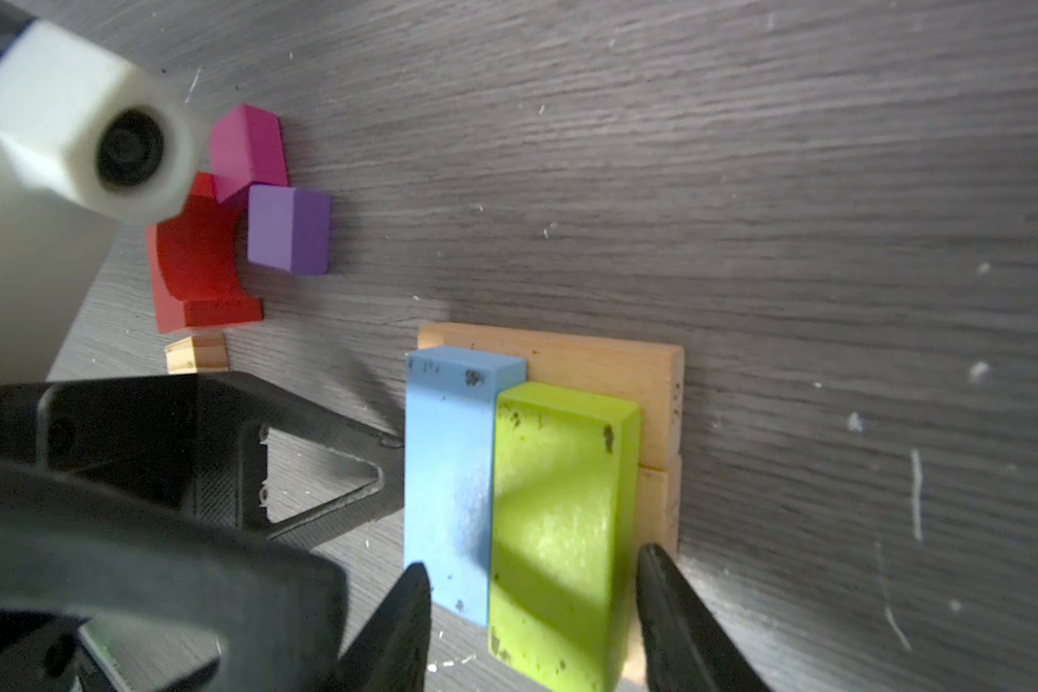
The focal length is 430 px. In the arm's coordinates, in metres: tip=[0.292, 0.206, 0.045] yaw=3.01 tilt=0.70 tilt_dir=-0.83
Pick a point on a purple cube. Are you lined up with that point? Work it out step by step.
Purple cube: at (288, 213)
Going straight down, the gripper lands at: (535, 560)
Error right in the picture ≈ -0.110 m
Error up in the picture ≈ 0.081 m
Picture right, in the arm's axes = (cos(yaw), sin(yaw)) = (cos(3.01), sin(3.01)) = (-0.991, 0.131)
Picture up, in the arm's axes = (-sin(yaw), cos(yaw)) = (-0.131, -0.991)
Move = error right × picture right + error up × picture up = -0.110 × (-0.991, 0.131) + 0.081 × (-0.131, -0.991) = (0.098, -0.095) m
New position = tip + move = (0.292, 0.206) + (0.098, -0.095) = (0.390, 0.111) m
Distance to move = √(0.098² + (-0.095)²) = 0.136 m
Lined up (within 0.02 m)? 0.136 ≥ 0.02, so no
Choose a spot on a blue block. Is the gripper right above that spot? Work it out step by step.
Blue block: at (456, 381)
Going straight down, the gripper lands at: (535, 560)
Error right in the picture ≈ -0.021 m
Error up in the picture ≈ 0.035 m
Picture right, in the arm's axes = (cos(yaw), sin(yaw)) = (cos(3.01), sin(3.01)) = (-0.991, 0.131)
Picture up, in the arm's axes = (-sin(yaw), cos(yaw)) = (-0.131, -0.991)
Move = error right × picture right + error up × picture up = -0.021 × (-0.991, 0.131) + 0.035 × (-0.131, -0.991) = (0.016, -0.037) m
New position = tip + move = (0.292, 0.206) + (0.016, -0.037) = (0.308, 0.169) m
Distance to move = √(0.016² + (-0.037)²) = 0.040 m
Lined up (within 0.02 m)? 0.040 ≥ 0.02, so no
